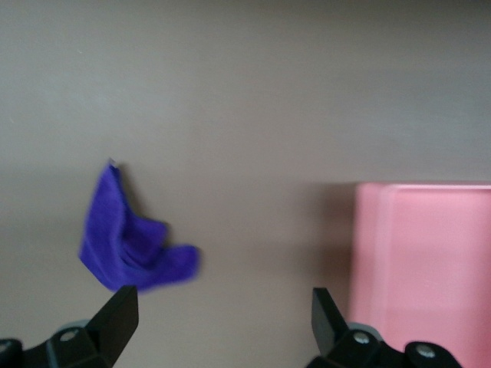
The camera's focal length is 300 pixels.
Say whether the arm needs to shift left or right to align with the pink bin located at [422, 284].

That's right.

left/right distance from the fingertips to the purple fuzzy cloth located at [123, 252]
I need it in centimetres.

From here, 13.9 cm to the left.

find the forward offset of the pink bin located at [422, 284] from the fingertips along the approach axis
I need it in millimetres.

Something like 252 mm.

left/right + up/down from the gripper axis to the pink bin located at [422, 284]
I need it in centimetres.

The gripper should go 26.9 cm to the right and 11.5 cm down.

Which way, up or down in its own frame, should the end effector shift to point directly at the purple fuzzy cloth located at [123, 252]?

You'd move down.

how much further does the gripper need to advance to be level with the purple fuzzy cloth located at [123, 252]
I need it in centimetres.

I'd say 19.6 cm.

